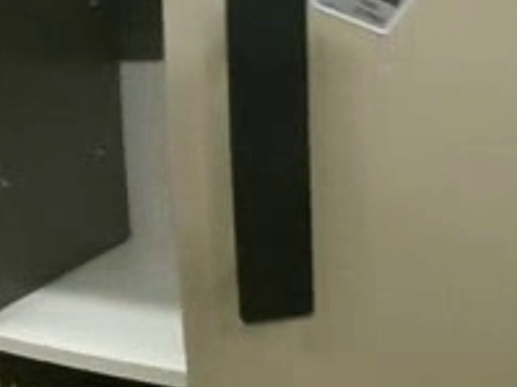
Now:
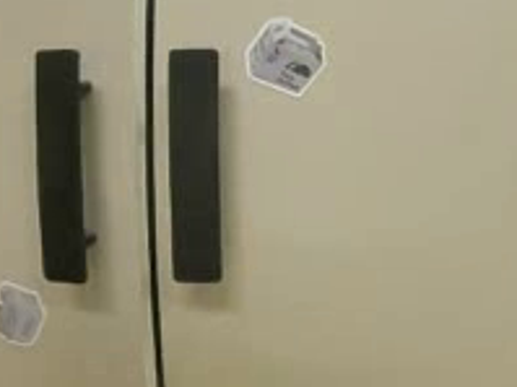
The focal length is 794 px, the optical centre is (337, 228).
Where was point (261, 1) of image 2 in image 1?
out of view
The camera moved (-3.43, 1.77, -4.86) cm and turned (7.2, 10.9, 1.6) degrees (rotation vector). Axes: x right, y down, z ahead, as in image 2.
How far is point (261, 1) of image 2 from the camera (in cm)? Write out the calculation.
Same point in image 1: out of view, so can't triangulate
Depth by eye ≈ 44.9 cm
